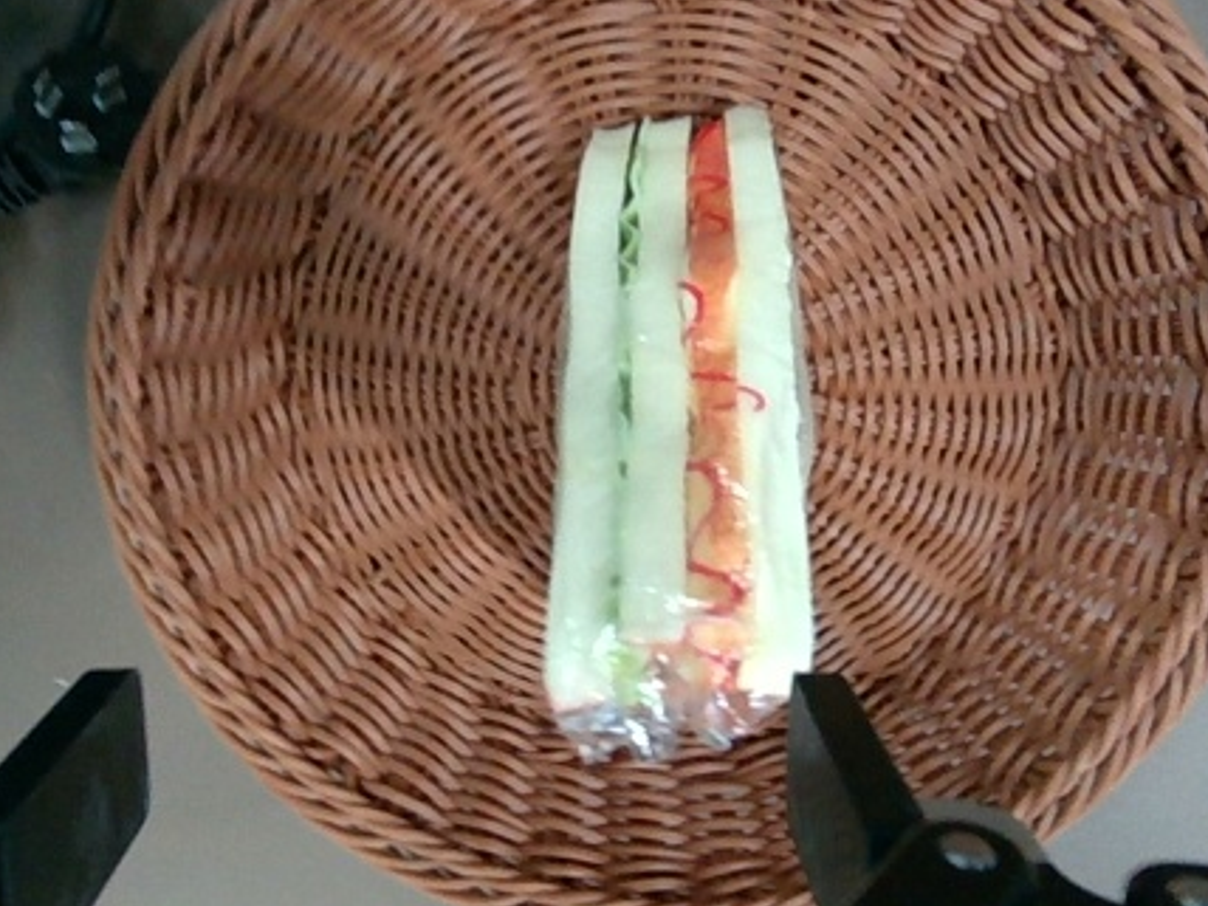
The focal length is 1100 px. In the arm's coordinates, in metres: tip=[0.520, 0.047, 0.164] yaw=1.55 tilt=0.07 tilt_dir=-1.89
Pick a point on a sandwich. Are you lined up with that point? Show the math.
Sandwich: pixel (678, 438)
Going straight down, the gripper lands at: (549, 442)
Error right in the image ≈ 0.034 m
Error up in the image ≈ 0.022 m
Image right, in the arm's axes = (cos(yaw), sin(yaw)) = (cos(1.55), sin(1.55)) = (0.021, 1.000)
Image up, in the arm's axes = (-sin(yaw), cos(yaw)) = (-1.000, 0.021)
Move = error right · image right + error up · image up = 0.034 · (0.021, 1.000) + 0.022 · (-1.000, 0.021) = (-0.021, 0.034) m
Target = tip + move = (0.520, 0.047) + (-0.021, 0.034) = (0.499, 0.081) m
Distance to move = √((-0.021)² + 0.034²) = 0.040 m
Lined up (within 0.02 m)? 0.040 ≥ 0.02, so no
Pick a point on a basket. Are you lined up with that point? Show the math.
Basket: pixel (1003, 69)
Going straight down, the gripper lands at: (549, 442)
Error right in the image ≈ 0.118 m
Error up in the image ≈ 0.101 m
Image right, in the arm's axes = (cos(yaw), sin(yaw)) = (cos(1.55), sin(1.55)) = (0.021, 1.000)
Image up, in the arm's axes = (-sin(yaw), cos(yaw)) = (-1.000, 0.021)
Move = error right · image right + error up · image up = 0.118 · (0.021, 1.000) + 0.101 · (-1.000, 0.021) = (-0.099, 0.120) m
Target = tip + move = (0.520, 0.047) + (-0.099, 0.120) = (0.421, 0.167) m
Distance to move = √((-0.099)² + 0.120²) = 0.156 m
Lined up (within 0.02 m)? 0.156 ≥ 0.02, so no
